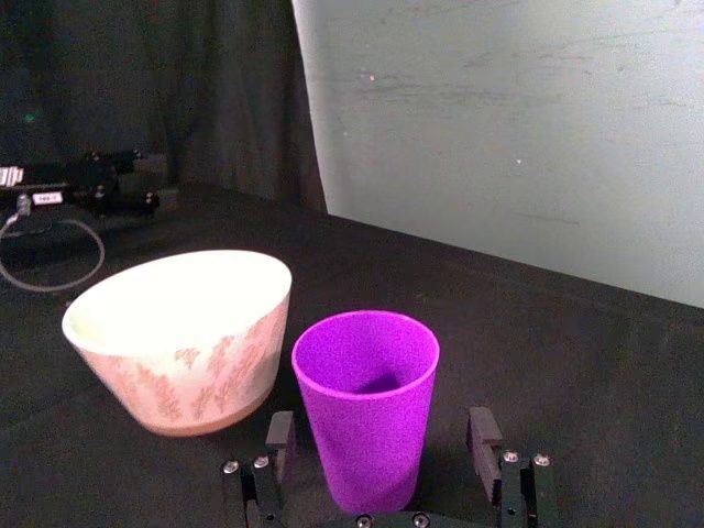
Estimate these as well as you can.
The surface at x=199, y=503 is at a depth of 22.2 cm.
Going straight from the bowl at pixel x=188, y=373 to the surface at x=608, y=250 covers 65.9 cm.
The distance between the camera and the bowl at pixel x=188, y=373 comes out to 21.8 cm.
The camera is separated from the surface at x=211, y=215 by 68.8 cm.
